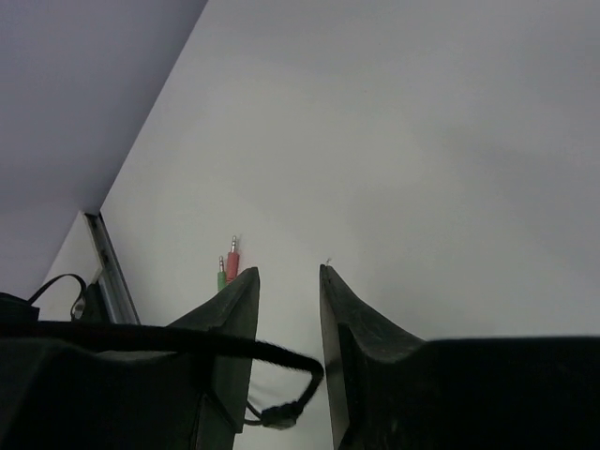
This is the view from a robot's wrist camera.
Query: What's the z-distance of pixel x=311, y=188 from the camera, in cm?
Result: 27.3 cm
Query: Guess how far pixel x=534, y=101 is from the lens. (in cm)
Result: 18.3 cm
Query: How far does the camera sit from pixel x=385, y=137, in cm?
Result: 23.9 cm
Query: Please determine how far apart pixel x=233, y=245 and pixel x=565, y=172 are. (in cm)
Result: 23.6 cm
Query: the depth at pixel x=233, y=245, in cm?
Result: 31.7 cm
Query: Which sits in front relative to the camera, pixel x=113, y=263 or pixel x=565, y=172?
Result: pixel x=565, y=172
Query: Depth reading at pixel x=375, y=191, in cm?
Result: 23.3 cm
